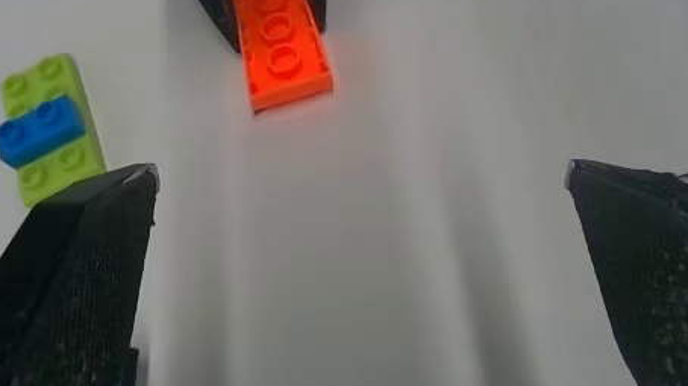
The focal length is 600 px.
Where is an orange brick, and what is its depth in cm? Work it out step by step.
Position in the image: (287, 64)
Opposite edges: (241, 44), (313, 23)
Size in pixels = sqrt((313 - 241)^2 + (44 - 23)^2) = 75 px
Actual size: about 2.9 cm
Depth = focal length * actual size / size in pixels = 600 * 2.9 / 75 = 23.2 cm
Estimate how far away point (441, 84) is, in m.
0.215
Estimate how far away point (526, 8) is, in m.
0.222
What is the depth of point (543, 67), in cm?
21.0
